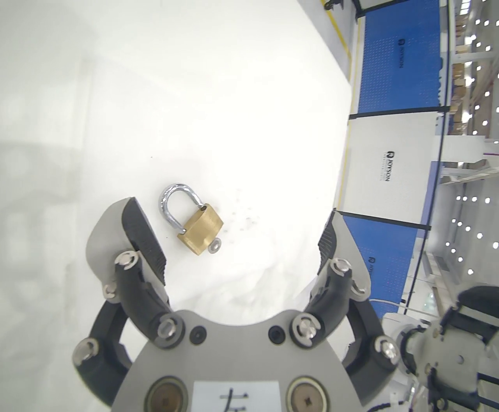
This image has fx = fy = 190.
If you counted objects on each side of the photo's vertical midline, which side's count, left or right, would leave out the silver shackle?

right

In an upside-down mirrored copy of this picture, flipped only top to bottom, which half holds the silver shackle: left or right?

left

